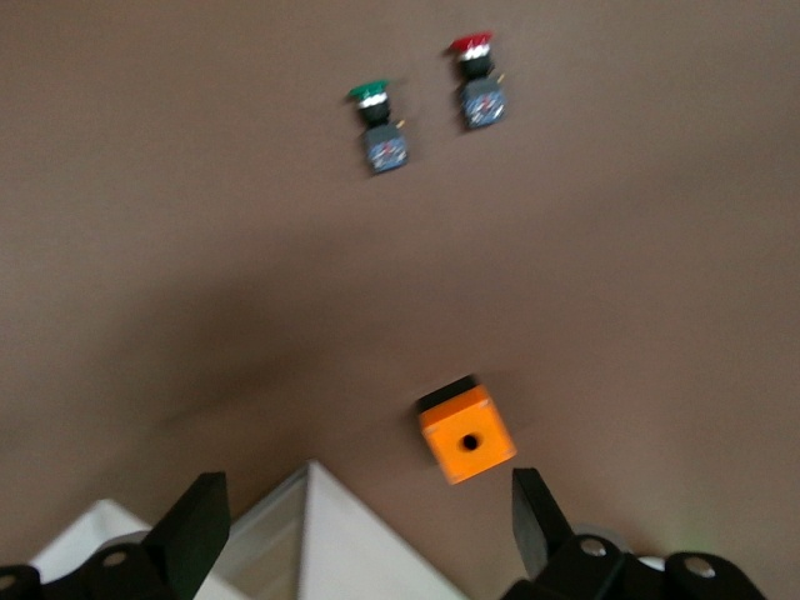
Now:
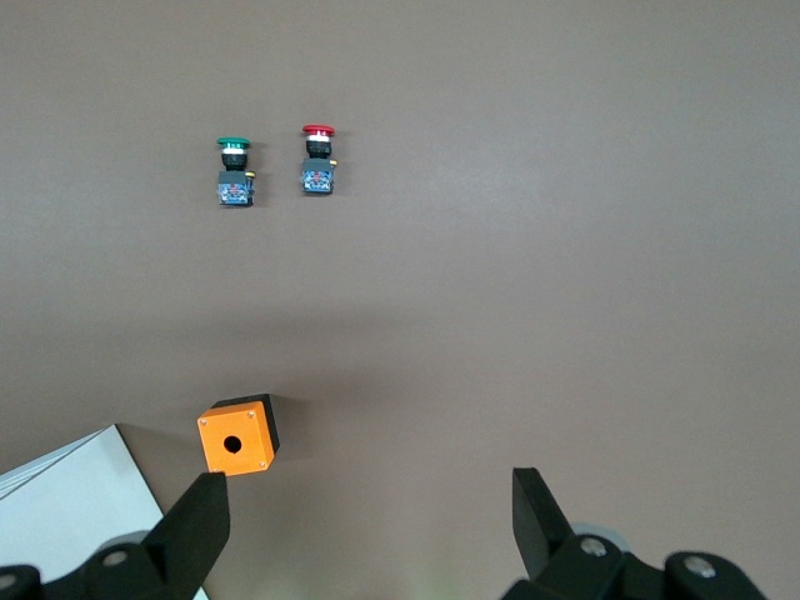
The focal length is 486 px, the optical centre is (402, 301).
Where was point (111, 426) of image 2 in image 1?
[314, 463]
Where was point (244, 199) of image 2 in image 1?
[403, 157]
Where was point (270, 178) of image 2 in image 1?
[422, 121]
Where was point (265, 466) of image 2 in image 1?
[509, 454]
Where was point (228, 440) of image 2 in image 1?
[463, 440]
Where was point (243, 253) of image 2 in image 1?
[410, 224]
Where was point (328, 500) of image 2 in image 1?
[559, 462]
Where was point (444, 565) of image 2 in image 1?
[688, 487]
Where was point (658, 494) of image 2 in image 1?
out of view
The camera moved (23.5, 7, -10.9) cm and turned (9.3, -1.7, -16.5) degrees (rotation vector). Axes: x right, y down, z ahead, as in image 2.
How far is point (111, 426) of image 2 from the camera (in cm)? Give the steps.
In image 1: (314, 463)
Lens distortion: small
With the camera's turn undone = (314, 463) rotated by (-9.3, 1.7, 16.5) degrees = (267, 521)
Parallax in x = 267 - 111 = 156 px
Pixels from centre = 267 - 402 = -135 px
Depth = (focal length · move right - pixels from centre · move ahead) / parallax = (486 · 23.5 - (-135) · (-10.9)) / 156 = (11421 - 1471.5) / 156 = 9949.5 / 156 = 63.8 cm
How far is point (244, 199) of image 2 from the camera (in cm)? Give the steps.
In image 1: (403, 157)
Lens distortion: small
With the camera's turn undone = (403, 157) rotated by (-9.3, 1.7, 16.5) degrees = (446, 246)
Parallax in x = 446 - 244 = 202 px
Pixels from centre = 446 - 402 = 44 px
Depth = (focal length · move right - pixels from centre · move ahead) / parallax = (486 · 23.5 - 44 · (-10.9)) / 202 = (11421 - (-479.6)) / 202 = 11900.6 / 202 = 58.9 cm
